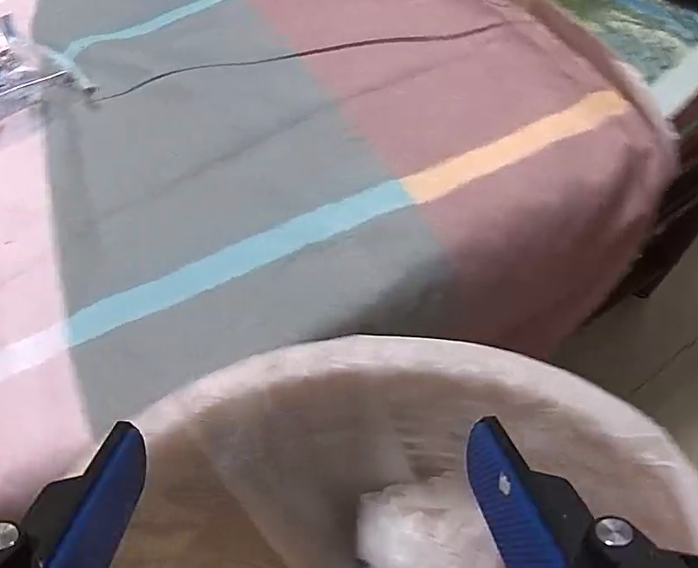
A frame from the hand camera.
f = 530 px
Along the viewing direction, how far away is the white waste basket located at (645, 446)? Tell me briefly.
Estimated at 14.8 centimetres.
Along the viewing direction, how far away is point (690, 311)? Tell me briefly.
Estimated at 64.9 centimetres.
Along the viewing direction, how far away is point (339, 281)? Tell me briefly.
Estimated at 20.0 centimetres.
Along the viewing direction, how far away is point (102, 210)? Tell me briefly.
Estimated at 22.9 centimetres.
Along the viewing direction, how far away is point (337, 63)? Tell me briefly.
Estimated at 25.8 centimetres.
